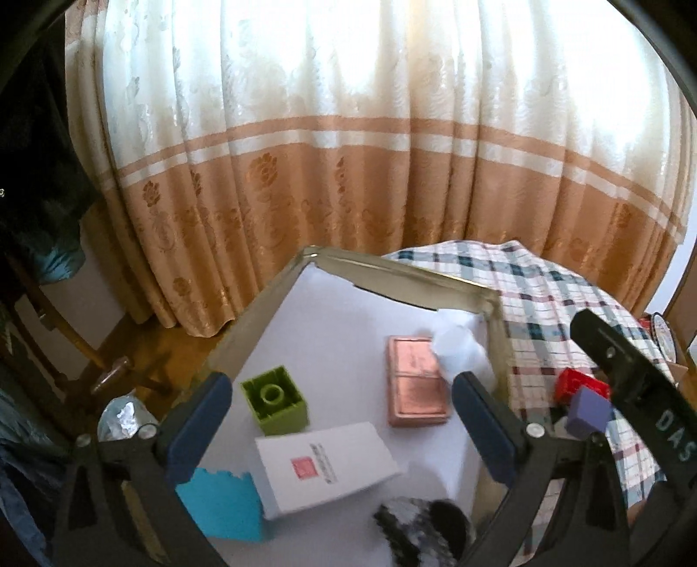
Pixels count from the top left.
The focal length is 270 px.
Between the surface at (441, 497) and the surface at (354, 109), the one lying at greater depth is the surface at (354, 109).
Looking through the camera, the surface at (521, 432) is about 61 mm away.
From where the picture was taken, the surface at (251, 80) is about 390 mm away.
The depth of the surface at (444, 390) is 177 mm.
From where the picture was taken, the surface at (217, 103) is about 431 mm away.
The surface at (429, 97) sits 366 mm from the camera.
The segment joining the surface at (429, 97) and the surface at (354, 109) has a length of 158 mm.
